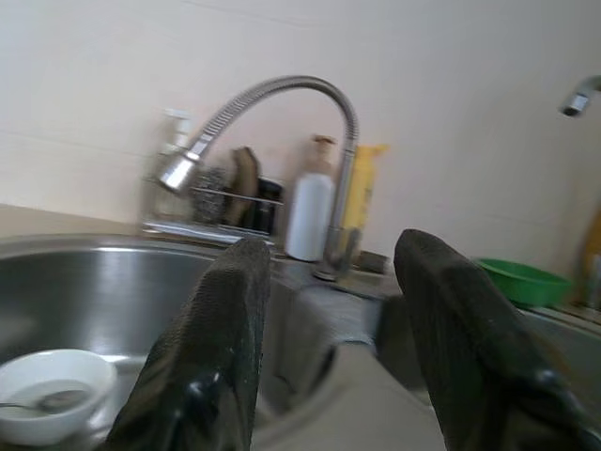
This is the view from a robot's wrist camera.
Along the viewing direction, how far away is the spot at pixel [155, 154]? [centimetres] Approximately 59.1 centimetres
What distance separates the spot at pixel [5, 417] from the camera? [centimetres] Approximately 36.0 centimetres
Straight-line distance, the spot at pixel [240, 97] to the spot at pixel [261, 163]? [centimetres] Approximately 20.9 centimetres
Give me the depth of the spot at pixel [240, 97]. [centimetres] Approximately 40.6 centimetres
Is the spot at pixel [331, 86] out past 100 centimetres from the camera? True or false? False
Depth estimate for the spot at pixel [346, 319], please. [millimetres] Approximately 395 millimetres
